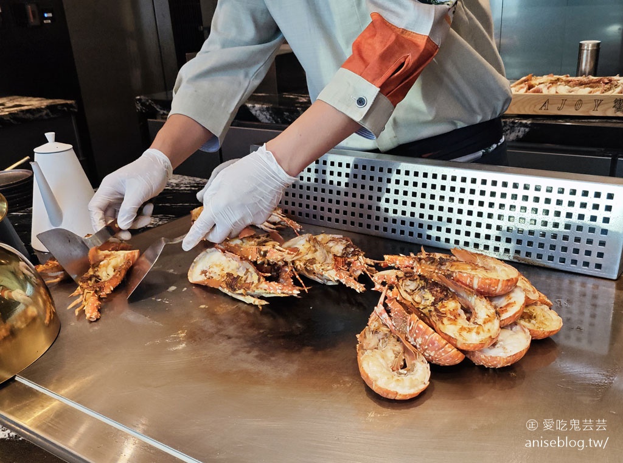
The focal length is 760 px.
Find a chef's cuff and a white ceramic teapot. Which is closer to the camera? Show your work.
Chef's cuff: pixel (358, 102), depth ≈ 125.7 cm
White ceramic teapot: pixel (59, 191), depth ≈ 143.0 cm
Compare the depths: 125.7 < 143.0
Closer: chef's cuff
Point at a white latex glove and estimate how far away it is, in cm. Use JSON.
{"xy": [239, 198], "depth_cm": 130.8}
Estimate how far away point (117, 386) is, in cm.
111.5
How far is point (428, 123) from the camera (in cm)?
149.1
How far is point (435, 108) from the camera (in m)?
1.471
